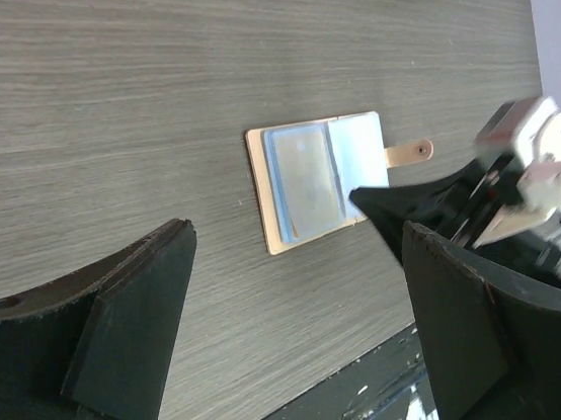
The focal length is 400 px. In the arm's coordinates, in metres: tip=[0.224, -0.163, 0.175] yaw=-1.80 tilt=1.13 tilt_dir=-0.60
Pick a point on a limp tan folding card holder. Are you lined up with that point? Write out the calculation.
Limp tan folding card holder: at (413, 152)
Going straight down, the gripper lands at: (158, 228)
Gap right in the picture ≈ 0.245 m
Gap up in the picture ≈ 0.076 m
Picture right, in the arm's axes = (cos(yaw), sin(yaw)) = (cos(-1.80), sin(-1.80)) = (-0.227, -0.974)
Picture up, in the arm's axes = (-sin(yaw), cos(yaw)) = (0.974, -0.227)
Move = gap right × picture right + gap up × picture up = 0.245 × (-0.227, -0.974) + 0.076 × (0.974, -0.227) = (0.018, -0.256) m
New position = tip + move = (0.224, -0.163) + (0.018, -0.256) = (0.242, -0.419) m
Length of the move = √(0.018² + (-0.256)²) = 0.257 m
Lined up (within 0.02 m)? 0.257 ≥ 0.02, so no
